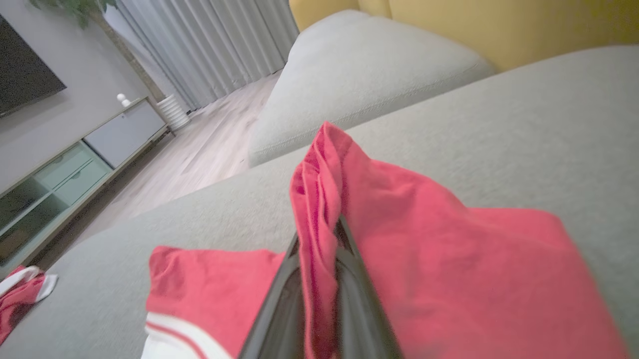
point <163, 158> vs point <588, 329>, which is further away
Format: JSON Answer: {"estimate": "point <163, 158>"}
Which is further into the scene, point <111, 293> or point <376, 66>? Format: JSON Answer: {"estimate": "point <376, 66>"}
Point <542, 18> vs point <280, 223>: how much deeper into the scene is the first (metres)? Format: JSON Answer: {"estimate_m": 0.126}
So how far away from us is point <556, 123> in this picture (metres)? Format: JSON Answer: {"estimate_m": 0.198}
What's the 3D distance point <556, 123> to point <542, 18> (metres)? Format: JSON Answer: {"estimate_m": 0.311}
